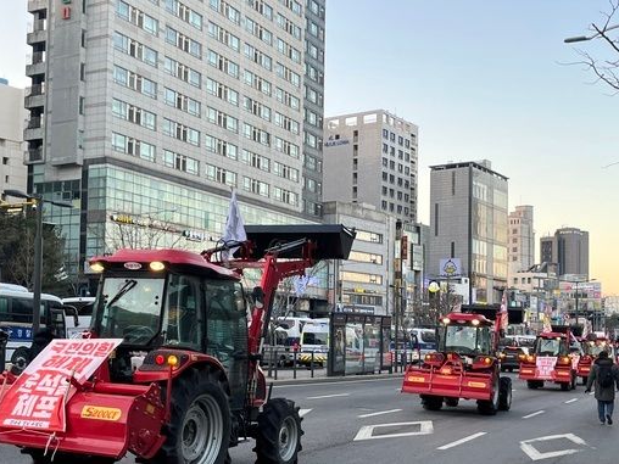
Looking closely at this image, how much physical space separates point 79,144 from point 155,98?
28.1 feet

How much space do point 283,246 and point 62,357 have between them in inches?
146

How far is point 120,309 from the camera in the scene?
8.43 metres

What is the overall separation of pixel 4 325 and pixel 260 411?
69.7 feet

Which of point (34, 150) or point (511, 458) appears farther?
point (34, 150)

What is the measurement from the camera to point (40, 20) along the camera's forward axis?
70.6 meters

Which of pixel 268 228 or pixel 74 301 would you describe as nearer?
pixel 268 228

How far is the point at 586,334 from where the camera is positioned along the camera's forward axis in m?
44.7

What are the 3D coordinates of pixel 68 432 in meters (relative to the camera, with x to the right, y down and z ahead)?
(-2.17, 1.81, 7.22)

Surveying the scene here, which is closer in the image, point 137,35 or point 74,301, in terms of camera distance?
point 74,301

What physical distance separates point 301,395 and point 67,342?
56.8ft

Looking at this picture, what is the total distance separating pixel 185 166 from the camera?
248ft

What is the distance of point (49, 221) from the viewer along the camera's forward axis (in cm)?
6942

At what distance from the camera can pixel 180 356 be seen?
25.8ft

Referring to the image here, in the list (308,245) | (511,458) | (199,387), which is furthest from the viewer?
(511,458)

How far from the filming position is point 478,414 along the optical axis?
20653mm

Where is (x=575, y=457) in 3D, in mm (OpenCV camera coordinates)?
(4452, 3773, 13709)

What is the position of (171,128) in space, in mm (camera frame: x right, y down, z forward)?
(-12671, -9490, 73714)

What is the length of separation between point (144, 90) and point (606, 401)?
189 ft

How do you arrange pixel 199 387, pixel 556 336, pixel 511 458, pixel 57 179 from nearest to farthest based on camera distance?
pixel 199 387
pixel 511 458
pixel 556 336
pixel 57 179

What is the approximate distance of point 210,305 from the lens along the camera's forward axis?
348 inches

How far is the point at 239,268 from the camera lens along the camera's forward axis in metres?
10.7

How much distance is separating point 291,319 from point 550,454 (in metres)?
38.1
